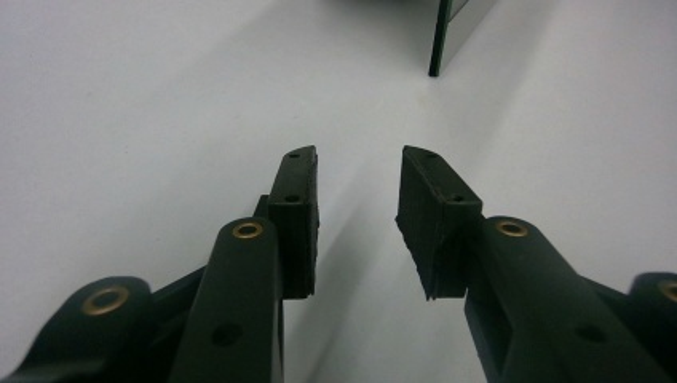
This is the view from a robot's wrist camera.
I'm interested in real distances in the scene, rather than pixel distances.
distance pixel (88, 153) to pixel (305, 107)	9.0 cm
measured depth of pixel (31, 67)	15.1 cm
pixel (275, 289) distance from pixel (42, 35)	18.9 cm
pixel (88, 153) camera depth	13.4 cm
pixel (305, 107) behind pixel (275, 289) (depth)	10.4 cm
